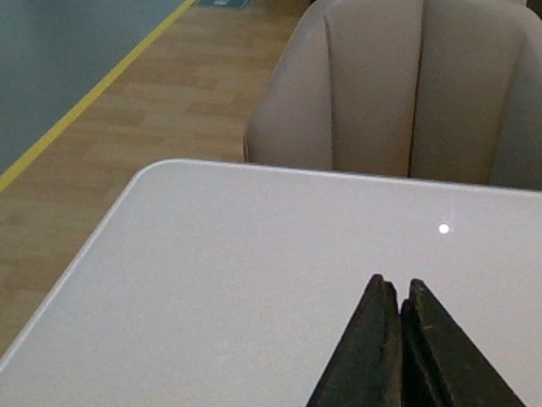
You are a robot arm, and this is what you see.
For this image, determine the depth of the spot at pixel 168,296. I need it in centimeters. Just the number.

61.1

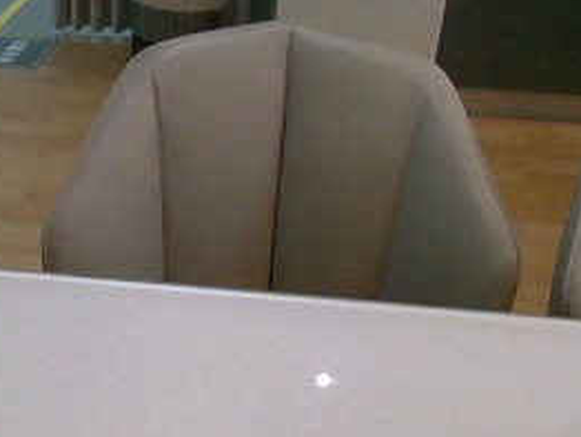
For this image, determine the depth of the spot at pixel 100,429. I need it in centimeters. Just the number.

62.7

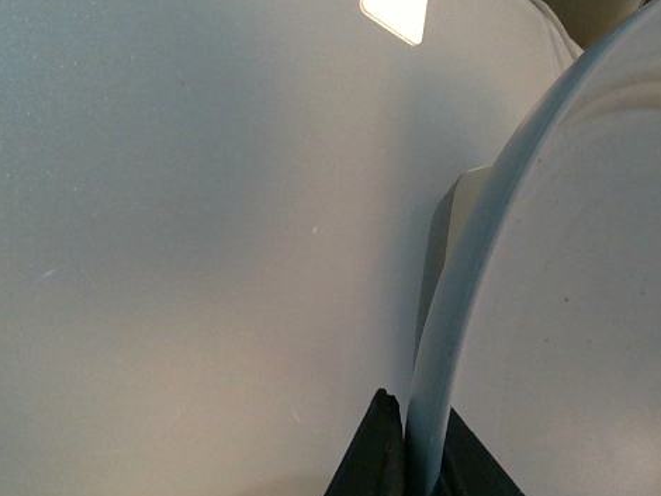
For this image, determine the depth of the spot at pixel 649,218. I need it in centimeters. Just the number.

14.0

